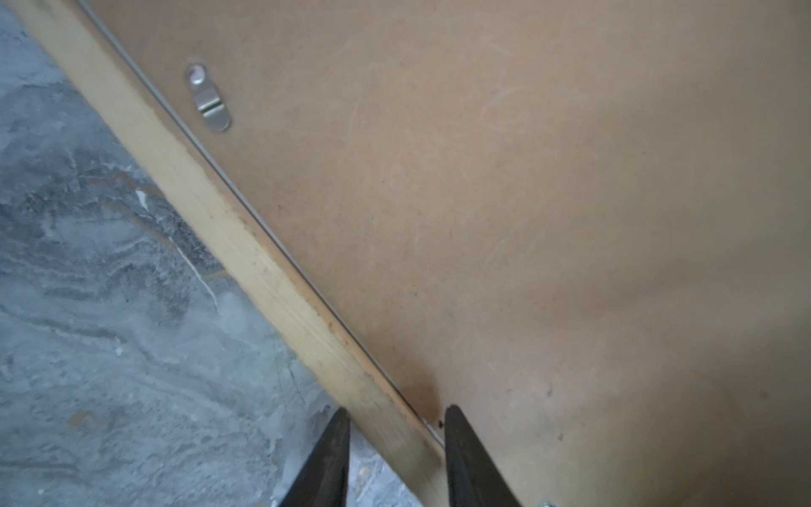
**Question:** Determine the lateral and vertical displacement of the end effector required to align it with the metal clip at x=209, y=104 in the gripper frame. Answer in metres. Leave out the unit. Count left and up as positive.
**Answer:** [0.067, 0.089]

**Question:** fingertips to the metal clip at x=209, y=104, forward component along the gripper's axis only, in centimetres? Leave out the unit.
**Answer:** 5.6

